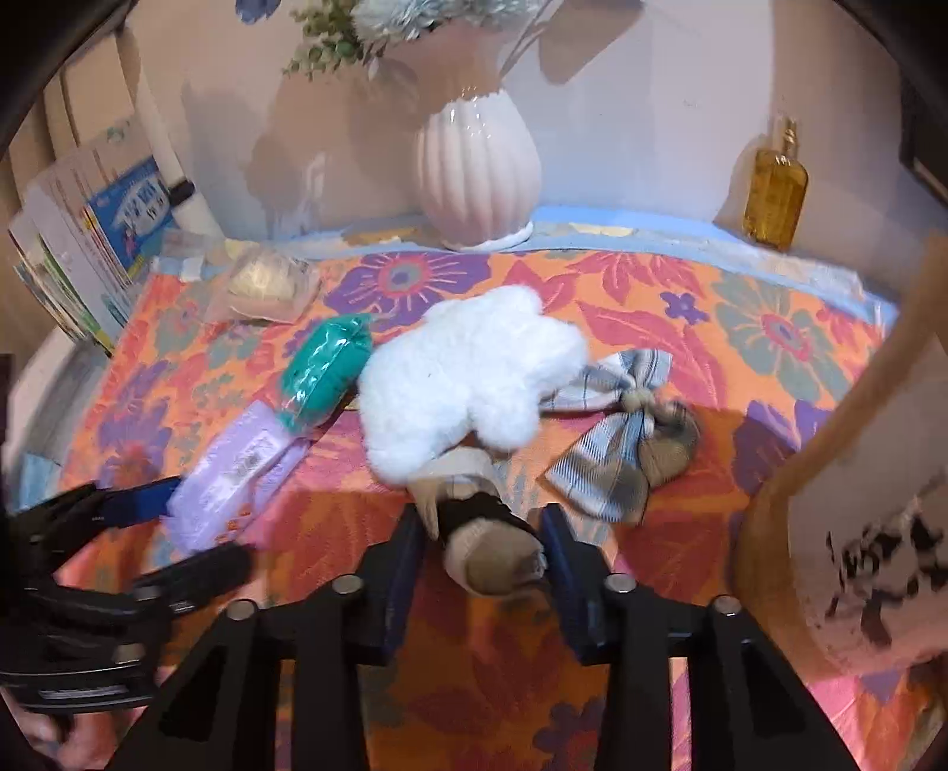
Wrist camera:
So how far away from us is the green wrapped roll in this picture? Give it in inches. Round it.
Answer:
6
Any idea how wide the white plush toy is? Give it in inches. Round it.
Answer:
4
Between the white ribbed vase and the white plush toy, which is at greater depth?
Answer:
white ribbed vase
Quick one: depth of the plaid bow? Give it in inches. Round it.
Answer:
5
